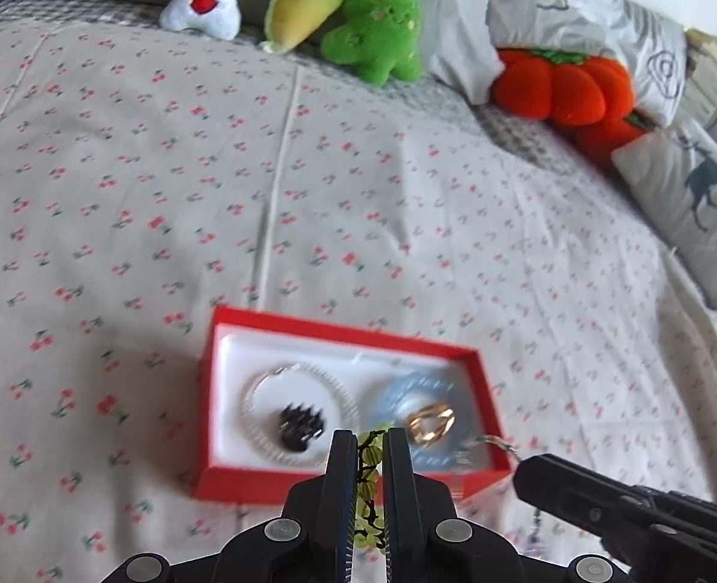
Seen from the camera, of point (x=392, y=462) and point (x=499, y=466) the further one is point (x=499, y=466).
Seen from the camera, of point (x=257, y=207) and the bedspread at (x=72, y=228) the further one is point (x=257, y=207).
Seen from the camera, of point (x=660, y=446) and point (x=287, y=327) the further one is point (x=660, y=446).
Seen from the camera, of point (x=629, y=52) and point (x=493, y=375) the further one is point (x=629, y=52).
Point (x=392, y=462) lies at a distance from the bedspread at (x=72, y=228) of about 30.2 cm.
